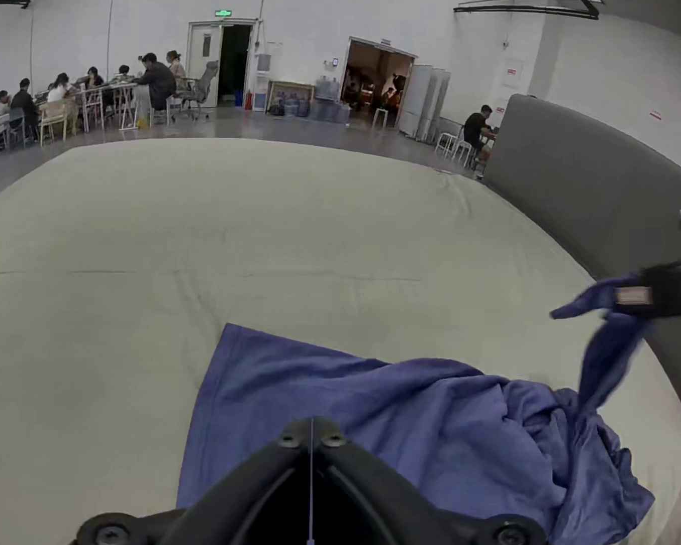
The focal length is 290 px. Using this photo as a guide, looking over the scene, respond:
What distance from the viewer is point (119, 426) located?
0.176 meters

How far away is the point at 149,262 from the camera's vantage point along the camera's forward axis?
0.355 m

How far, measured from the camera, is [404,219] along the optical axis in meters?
0.659

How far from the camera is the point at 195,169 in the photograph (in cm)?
68.6

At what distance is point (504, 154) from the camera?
114.5 cm

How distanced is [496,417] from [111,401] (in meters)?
0.386

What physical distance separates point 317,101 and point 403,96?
7.642 ft

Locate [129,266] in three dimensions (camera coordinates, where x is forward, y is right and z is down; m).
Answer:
(0.337, -0.301, -0.014)

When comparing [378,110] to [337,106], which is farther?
[378,110]

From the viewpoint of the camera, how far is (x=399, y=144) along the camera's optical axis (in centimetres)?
513.9

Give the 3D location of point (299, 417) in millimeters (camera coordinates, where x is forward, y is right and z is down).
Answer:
(232, -34, 129)

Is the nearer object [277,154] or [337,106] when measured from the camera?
[277,154]

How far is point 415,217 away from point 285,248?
369mm

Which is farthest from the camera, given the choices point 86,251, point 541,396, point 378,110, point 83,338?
point 378,110

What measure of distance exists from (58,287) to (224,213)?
0.324 meters

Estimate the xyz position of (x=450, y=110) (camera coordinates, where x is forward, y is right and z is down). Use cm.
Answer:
(660.5, 299.6, -432.4)

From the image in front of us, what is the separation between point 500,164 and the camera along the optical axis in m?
1.174

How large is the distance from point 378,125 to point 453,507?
766.0cm

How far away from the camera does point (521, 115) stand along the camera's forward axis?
3.284ft

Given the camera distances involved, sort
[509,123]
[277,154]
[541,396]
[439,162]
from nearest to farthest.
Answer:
[541,396] < [277,154] < [509,123] < [439,162]

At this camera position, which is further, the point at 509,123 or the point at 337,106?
the point at 337,106

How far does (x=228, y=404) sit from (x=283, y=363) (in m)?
0.068

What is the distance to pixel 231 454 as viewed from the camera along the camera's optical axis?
0.620 feet
